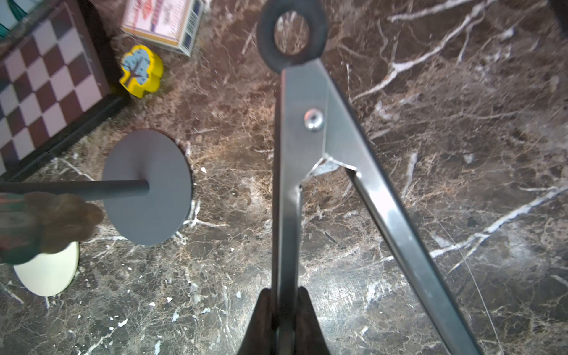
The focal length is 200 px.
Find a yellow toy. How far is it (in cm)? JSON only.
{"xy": [140, 63], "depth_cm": 24.5}
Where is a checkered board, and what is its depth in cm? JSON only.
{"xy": [54, 83], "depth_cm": 25.8}
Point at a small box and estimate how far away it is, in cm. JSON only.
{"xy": [160, 21], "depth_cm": 23.5}
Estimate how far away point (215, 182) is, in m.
0.24
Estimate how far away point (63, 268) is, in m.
0.29
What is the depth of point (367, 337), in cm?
20.7
